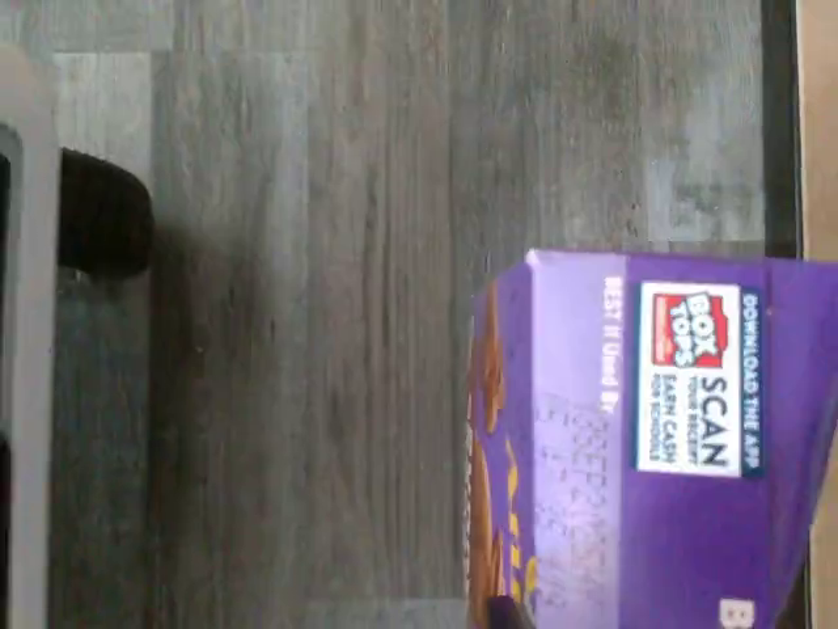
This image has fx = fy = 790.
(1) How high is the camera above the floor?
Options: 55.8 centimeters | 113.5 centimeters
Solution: 55.8 centimeters
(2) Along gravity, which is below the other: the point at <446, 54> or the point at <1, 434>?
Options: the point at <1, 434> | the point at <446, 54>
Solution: the point at <446, 54>
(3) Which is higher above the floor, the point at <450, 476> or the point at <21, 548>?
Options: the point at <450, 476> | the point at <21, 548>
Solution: the point at <21, 548>
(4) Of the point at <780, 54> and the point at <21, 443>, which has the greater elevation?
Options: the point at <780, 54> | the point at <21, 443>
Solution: the point at <21, 443>
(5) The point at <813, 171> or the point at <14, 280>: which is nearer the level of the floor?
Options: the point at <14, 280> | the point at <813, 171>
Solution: the point at <813, 171>
